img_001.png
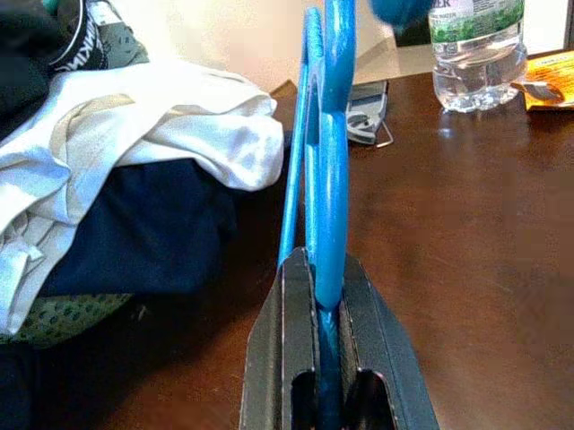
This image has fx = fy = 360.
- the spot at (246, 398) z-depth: 0.06 m
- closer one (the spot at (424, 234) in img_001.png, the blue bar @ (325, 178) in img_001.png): the blue bar @ (325, 178) in img_001.png
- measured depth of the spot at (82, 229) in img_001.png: 0.22 m
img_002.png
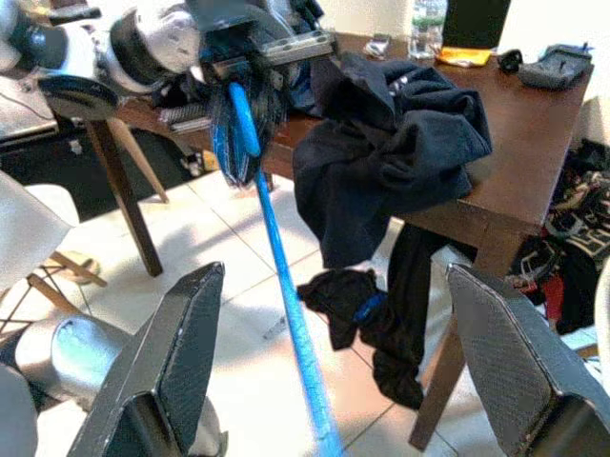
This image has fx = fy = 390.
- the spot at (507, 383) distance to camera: 0.08 m
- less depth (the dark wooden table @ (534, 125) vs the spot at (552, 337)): the spot at (552, 337)
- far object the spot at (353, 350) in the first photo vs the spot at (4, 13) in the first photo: the spot at (4, 13) in the first photo
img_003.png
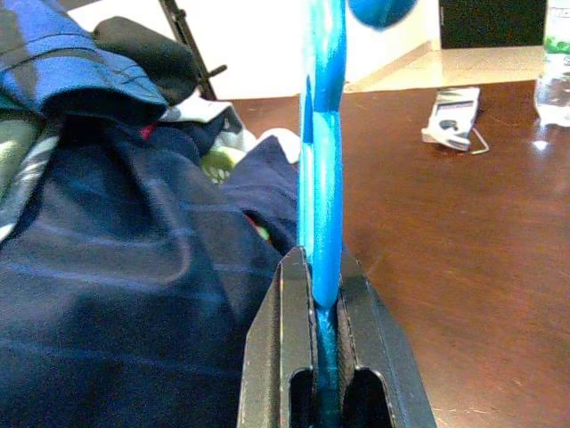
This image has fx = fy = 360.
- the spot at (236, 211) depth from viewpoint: 0.16 m
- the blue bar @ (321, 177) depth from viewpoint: 0.07 m
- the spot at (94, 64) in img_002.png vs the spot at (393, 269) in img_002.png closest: the spot at (94, 64) in img_002.png
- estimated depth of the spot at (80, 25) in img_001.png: 0.23 m
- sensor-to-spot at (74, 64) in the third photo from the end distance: 0.23 m
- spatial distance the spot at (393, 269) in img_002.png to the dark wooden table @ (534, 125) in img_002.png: 0.47 m
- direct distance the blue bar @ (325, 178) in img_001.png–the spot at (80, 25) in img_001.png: 0.24 m
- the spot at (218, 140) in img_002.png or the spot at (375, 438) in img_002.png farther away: the spot at (375, 438) in img_002.png
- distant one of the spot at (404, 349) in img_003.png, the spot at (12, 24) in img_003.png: the spot at (12, 24) in img_003.png
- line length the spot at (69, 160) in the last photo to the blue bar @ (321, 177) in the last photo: 0.13 m
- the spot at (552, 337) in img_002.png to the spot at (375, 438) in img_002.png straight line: 1.02 m
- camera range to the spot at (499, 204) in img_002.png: 0.45 m
